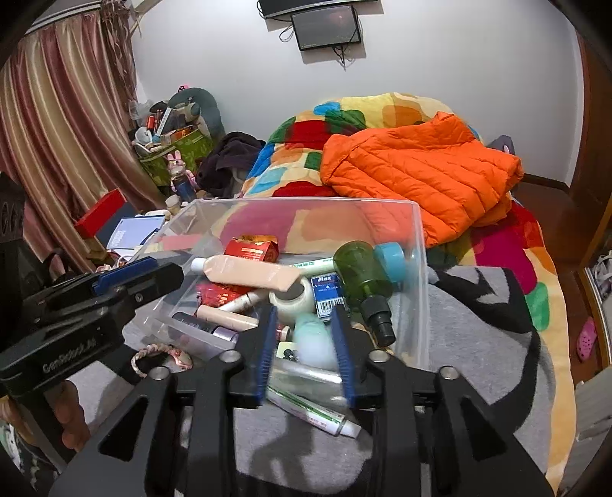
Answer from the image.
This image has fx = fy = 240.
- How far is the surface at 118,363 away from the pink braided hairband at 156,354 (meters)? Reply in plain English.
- The direct distance between the surface at 118,363 and the pink braided hairband at 156,354 works out to 0.058 m.
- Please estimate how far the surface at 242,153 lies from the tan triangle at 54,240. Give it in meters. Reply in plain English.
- I'd need a view that shows the tan triangle, and this one doesn't.
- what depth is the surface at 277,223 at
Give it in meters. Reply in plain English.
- In this image, the depth of the surface at 277,223 is roughly 0.251 m.
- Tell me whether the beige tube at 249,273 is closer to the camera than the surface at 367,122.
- Yes
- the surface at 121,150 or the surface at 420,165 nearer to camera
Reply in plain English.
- Checking the surface at 121,150 against the surface at 420,165, the one with less depth is the surface at 420,165.
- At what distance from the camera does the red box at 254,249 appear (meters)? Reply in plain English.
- Along the camera's viewing axis, the red box at 254,249 is 0.250 m out.
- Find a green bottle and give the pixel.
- 361,273
